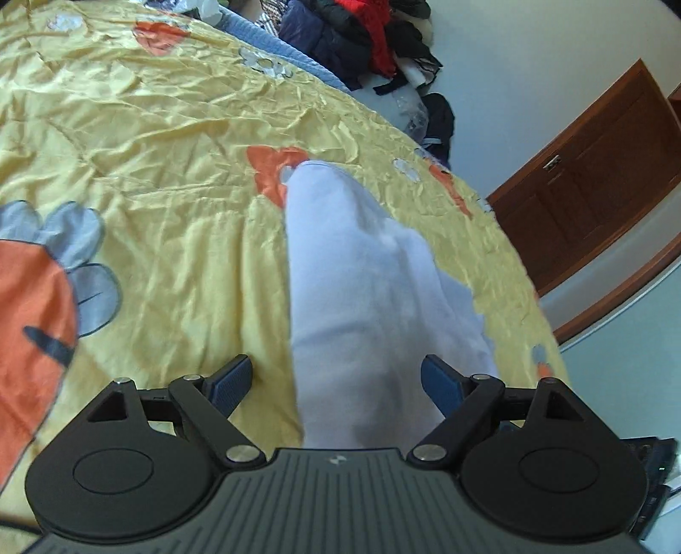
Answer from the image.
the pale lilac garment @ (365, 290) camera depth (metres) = 0.177
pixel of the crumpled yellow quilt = (161, 141)
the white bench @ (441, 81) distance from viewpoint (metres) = not found
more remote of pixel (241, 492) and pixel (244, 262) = pixel (244, 262)
